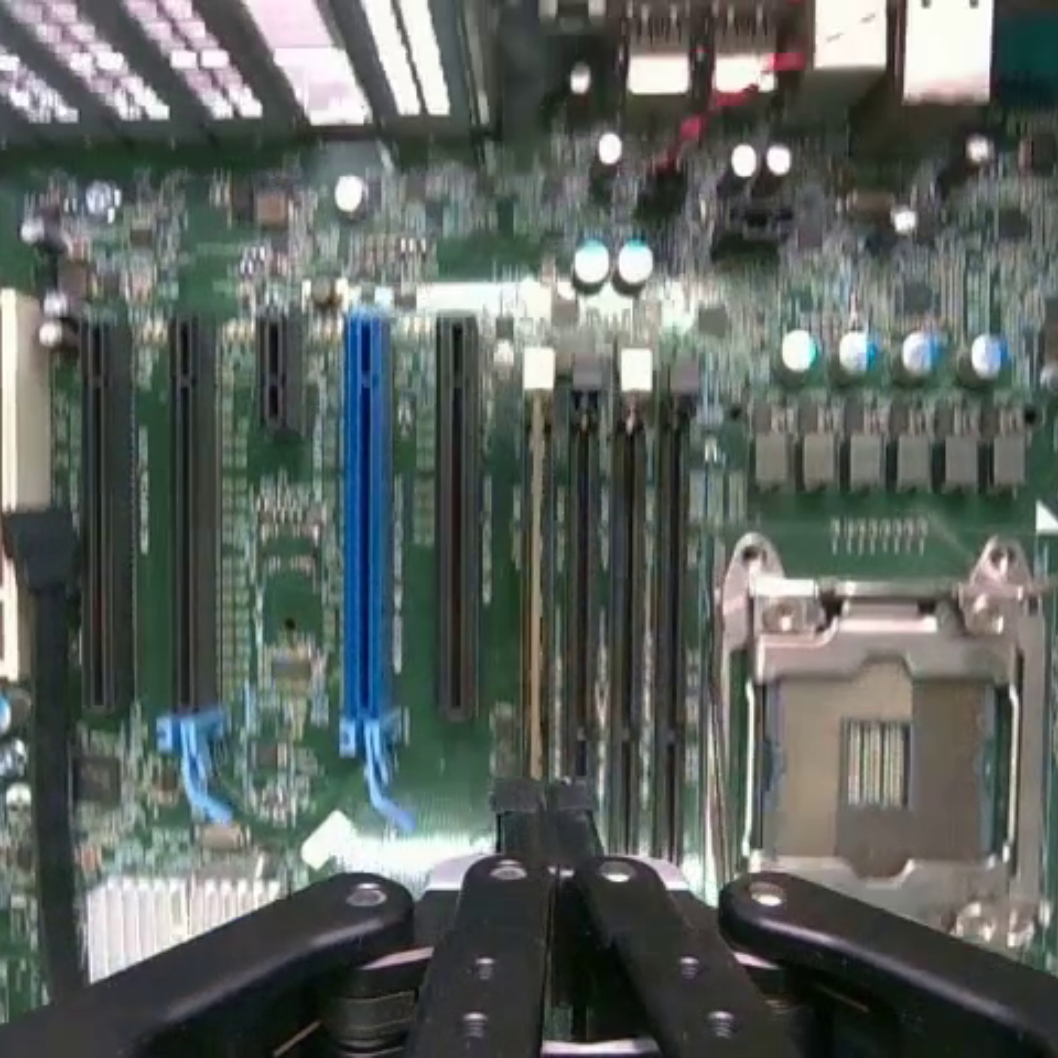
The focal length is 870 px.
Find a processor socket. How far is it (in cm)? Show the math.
Position in the image: (884, 704)
Endpoints: (739, 728), (1043, 734)
Size in the image = √((1043 − 739)² + (734 − 728)²) = 304 px
Actual size ≈ 6.9 cm
Distance from the camera = focal length × actual size / size in the image = 870 × 6.9 / 304 = 19.7 cm
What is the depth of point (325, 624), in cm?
20.3
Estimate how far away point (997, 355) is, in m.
0.188
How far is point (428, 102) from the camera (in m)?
0.183
